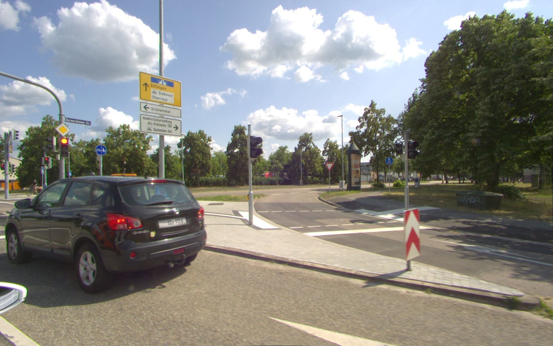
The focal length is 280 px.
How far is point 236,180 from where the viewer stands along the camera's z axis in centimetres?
5830

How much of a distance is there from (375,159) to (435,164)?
49.1 feet

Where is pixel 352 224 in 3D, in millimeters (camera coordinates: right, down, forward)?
(2823, 1659, 10609)

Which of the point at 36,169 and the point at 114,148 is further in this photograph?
the point at 36,169

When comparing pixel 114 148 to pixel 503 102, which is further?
pixel 114 148

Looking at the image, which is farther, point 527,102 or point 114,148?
point 114,148

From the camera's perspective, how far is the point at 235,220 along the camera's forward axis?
10777 millimetres

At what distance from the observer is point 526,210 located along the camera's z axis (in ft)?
42.8

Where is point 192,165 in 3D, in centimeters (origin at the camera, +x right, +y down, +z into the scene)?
(-1433, -206, 4816)

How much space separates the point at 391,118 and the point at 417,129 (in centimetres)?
1739

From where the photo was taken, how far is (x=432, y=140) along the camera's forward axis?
17.8 metres

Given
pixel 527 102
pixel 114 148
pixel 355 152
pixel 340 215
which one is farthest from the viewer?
pixel 114 148

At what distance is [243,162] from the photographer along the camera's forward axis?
176 ft

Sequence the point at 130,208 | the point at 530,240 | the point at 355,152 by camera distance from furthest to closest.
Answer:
1. the point at 355,152
2. the point at 530,240
3. the point at 130,208

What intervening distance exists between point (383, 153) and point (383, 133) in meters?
3.11

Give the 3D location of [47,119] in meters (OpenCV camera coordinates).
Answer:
(-41.49, -10.26, 51.19)

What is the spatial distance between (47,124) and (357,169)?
53.5 meters

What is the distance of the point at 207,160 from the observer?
48822mm

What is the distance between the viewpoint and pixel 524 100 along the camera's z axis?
52.0 ft

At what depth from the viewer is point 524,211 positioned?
12.6m

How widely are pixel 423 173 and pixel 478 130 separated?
642cm

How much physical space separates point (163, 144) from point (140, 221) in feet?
171

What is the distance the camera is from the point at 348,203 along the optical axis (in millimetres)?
17073
